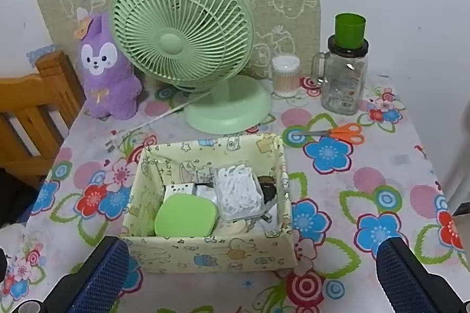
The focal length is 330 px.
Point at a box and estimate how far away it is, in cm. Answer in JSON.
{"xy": [181, 162], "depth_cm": 45.9}
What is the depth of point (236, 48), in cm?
44.0
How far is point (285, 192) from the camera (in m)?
0.372
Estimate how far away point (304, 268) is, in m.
0.405
